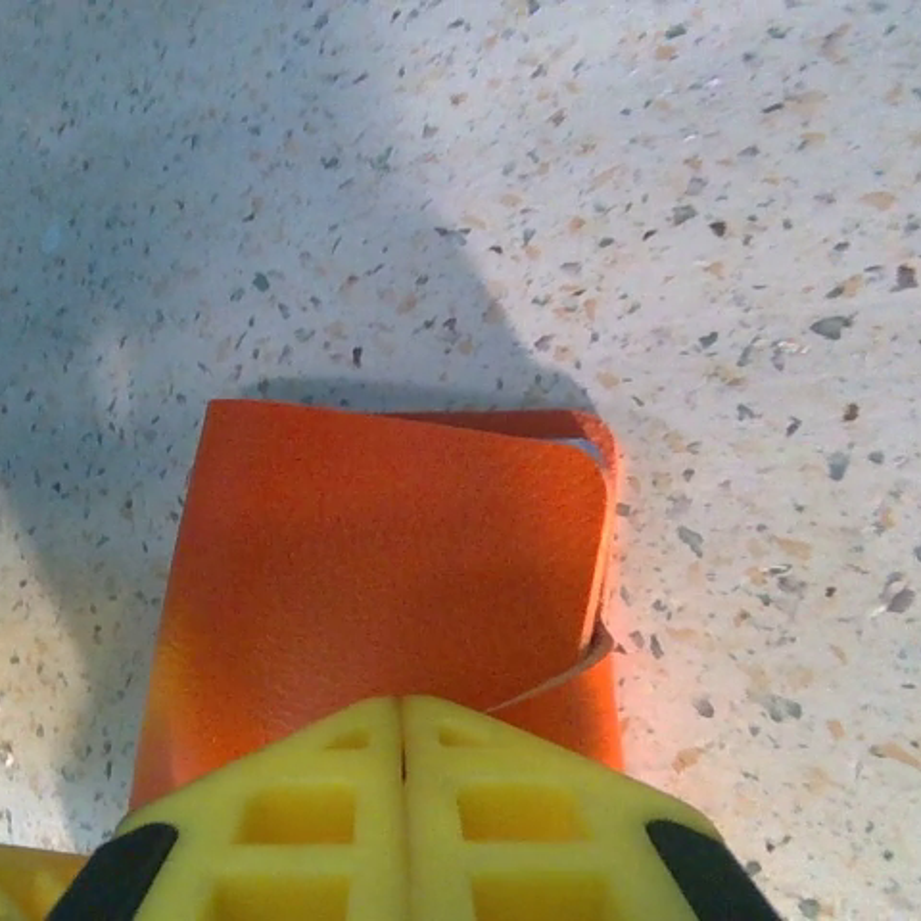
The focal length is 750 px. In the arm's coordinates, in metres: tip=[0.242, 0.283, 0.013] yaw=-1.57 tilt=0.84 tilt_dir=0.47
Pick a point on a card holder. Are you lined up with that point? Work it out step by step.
Card holder: at (386, 576)
Where the gripper would land if lowered vertically: (442, 740)
Offset right in the picture ~ -0.002 m
Offset up in the picture ~ 0.021 m
Picture right, in the arm's axes = (cos(yaw), sin(yaw)) = (cos(-1.57), sin(-1.57)) = (0.001, -1.000)
Picture up, in the arm's axes = (-sin(yaw), cos(yaw)) = (1.000, 0.001)
Move = offset right * picture right + offset up * picture up = -0.002 * (0.001, -1.000) + 0.021 * (1.000, 0.001) = (0.021, 0.002) m
New position = tip + move = (0.242, 0.283) + (0.021, 0.002) = (0.263, 0.285) m
Distance to move = sqrt(0.021**2 + 0.002**2) = 0.021 m
Lined up (within 0.02 m)? 0.021 >= 0.02, so no
